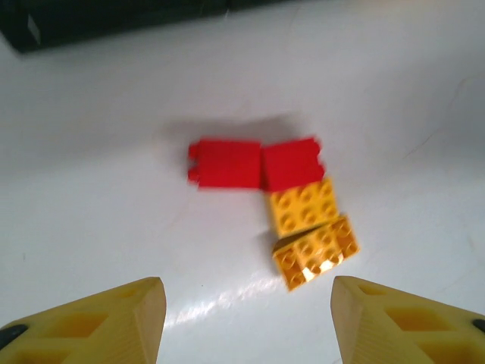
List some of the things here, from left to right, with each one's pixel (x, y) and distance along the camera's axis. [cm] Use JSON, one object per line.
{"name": "black plastic object", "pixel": [27, 25], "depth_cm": 14.9}
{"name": "red toy brick", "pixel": [219, 163], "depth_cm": 18.3}
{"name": "red toy brick", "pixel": [291, 164], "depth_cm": 19.4}
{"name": "yellow toy brick", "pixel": [292, 211], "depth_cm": 20.8}
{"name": "yellow toy brick", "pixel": [306, 257], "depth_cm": 21.2}

